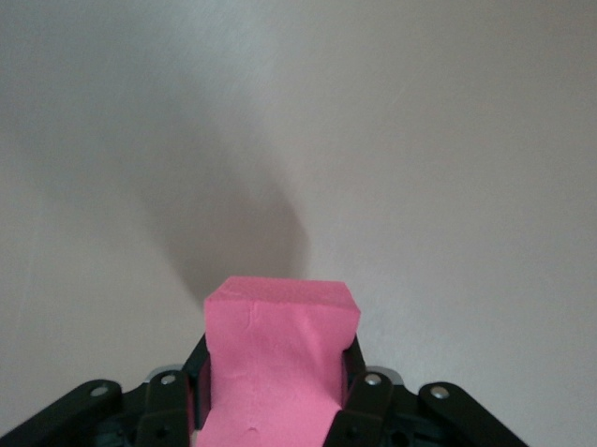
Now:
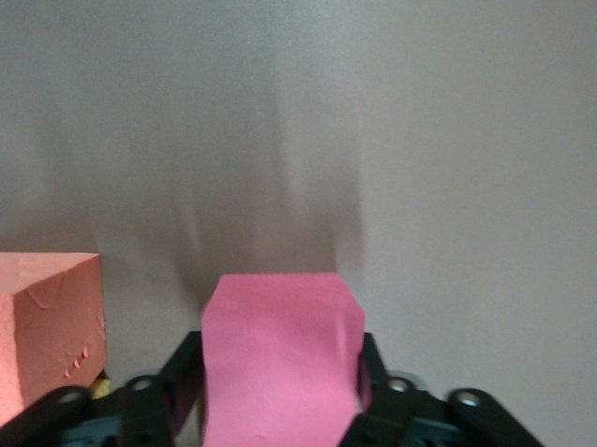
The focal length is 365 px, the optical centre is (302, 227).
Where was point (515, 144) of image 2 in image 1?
[392, 277]
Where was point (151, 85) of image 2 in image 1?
[124, 350]
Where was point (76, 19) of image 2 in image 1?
[61, 331]
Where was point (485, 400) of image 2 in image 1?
on the gripper
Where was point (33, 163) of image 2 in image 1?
hidden
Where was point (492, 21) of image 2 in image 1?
[337, 206]
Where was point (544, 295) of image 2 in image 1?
[463, 368]
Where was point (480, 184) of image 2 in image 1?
[378, 314]
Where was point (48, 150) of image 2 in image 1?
hidden
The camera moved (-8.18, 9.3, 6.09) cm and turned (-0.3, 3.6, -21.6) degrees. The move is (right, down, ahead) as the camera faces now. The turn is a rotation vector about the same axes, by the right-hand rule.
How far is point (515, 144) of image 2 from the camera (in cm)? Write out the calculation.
Match in image 1: (392, 277)
Lens distortion: small
With the camera's turn undone = (392, 277) rotated by (0.3, -3.6, 21.6) degrees = (345, 300)
Parallax in x = 345 - 515 = -170 px
Pixels from centre = 345 - 302 = 43 px
Depth = (focal length × move right - pixels from centre × move ahead) / parallax = (365 × (-8.18) - 43 × 6.09) / (-170) = (-2985.7 - 261.87) / (-170) = -3247.57 / (-170) = 19.1 cm
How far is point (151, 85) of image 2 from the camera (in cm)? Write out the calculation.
Match in image 1: (124, 350)
Lens distortion: small
With the camera's turn undone = (124, 350) rotated by (0.3, -3.6, 21.6) degrees = (61, 271)
Parallax in y = 271 - 85 = 186 px
Pixels from centre = 271 - 227 = 44 px
Depth = (focal length × move down - pixels from centre × move ahead) / parallax = (365 × 9.3 - 44 × 6.09) / 186 = (3394.5 - 267.96) / 186 = 3126.54 / 186 = 16.8 cm
